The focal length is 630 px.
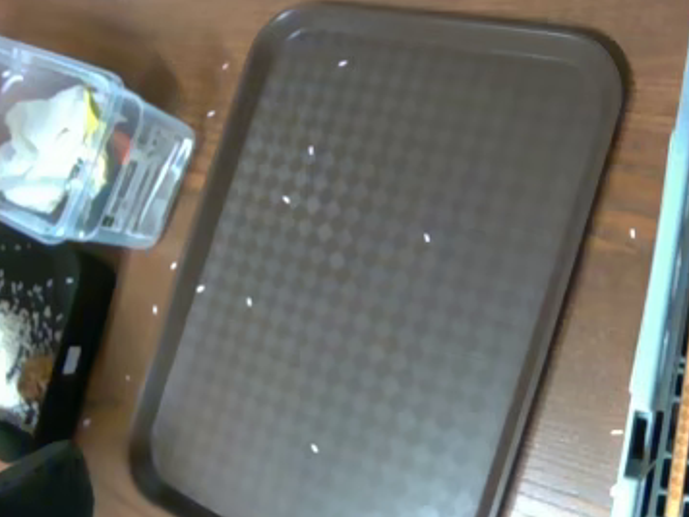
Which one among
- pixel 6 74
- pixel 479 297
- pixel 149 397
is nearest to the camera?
pixel 479 297

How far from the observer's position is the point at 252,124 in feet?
1.725

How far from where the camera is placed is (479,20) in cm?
43.8

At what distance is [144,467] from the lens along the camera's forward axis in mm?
520

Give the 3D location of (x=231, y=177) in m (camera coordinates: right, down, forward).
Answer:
(-0.090, -0.066, 0.527)

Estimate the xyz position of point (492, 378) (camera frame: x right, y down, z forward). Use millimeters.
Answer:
(96, 77, 394)

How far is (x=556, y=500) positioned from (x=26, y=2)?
2.345 feet

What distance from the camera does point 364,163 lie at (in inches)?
18.40

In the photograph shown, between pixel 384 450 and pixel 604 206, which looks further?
pixel 384 450

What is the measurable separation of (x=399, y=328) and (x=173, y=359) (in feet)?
0.660

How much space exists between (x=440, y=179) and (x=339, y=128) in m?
0.095

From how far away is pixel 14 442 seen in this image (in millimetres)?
593

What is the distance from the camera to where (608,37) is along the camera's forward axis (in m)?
0.395

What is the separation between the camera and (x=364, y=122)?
47.3 centimetres

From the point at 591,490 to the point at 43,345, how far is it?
19.15 inches

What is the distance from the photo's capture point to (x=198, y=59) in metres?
0.572

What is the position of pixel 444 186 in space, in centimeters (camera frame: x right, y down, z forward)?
(7.0, -5.0, 43.3)

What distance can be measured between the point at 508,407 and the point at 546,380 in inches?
1.17

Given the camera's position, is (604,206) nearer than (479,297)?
Yes

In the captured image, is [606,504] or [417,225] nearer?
[606,504]

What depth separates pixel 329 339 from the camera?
45.7 cm

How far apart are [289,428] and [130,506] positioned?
0.165 metres

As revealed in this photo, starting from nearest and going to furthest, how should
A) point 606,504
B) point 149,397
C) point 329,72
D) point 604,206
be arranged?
point 606,504
point 604,206
point 329,72
point 149,397
